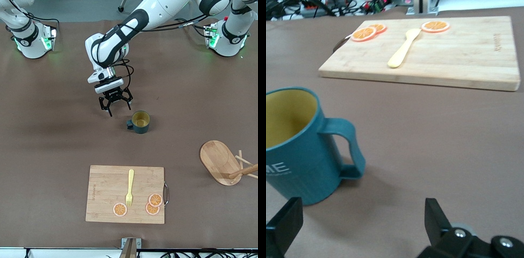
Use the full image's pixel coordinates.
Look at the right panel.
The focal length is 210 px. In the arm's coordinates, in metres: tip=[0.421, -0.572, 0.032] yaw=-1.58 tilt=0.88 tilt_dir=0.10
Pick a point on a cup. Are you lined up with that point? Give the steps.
Cup: at (283, 145)
Going straight down, the gripper lands at: (372, 229)
Gap right in the image ~ -0.050 m
Gap up in the image ~ 0.030 m
Image right, in the arm's axes = (cos(yaw), sin(yaw)) = (cos(-1.58), sin(-1.58)) = (-0.009, -1.000)
Image up, in the arm's axes = (-sin(yaw), cos(yaw)) = (1.000, -0.009)
Move = gap right * image right + gap up * image up = -0.050 * (-0.009, -1.000) + 0.030 * (1.000, -0.009) = (0.030, 0.050) m
Goal = tip + move = (0.421, -0.572) + (0.030, 0.050) = (0.451, -0.522) m
Distance to move = sqrt(0.030**2 + 0.050**2) = 0.058 m
Lined up (within 0.02 m)? 0.058 >= 0.02, so no
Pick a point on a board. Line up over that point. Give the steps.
Board: at (434, 48)
Going straight down, the gripper lands at: (372, 229)
Gap right in the image ~ 0.118 m
Gap up in the image ~ 0.300 m
Image right, in the arm's axes = (cos(yaw), sin(yaw)) = (cos(-1.58), sin(-1.58)) = (-0.009, -1.000)
Image up, in the arm's axes = (-sin(yaw), cos(yaw)) = (1.000, -0.009)
Move = gap right * image right + gap up * image up = 0.118 * (-0.009, -1.000) + 0.300 * (1.000, -0.009) = (0.299, -0.121) m
Goal = tip + move = (0.421, -0.572) + (0.299, -0.121) = (0.720, -0.693) m
Distance to move = sqrt(0.299**2 + (-0.121)**2) = 0.323 m
Lined up to begin with (within 0.02 m)? 0.323 >= 0.02, so no
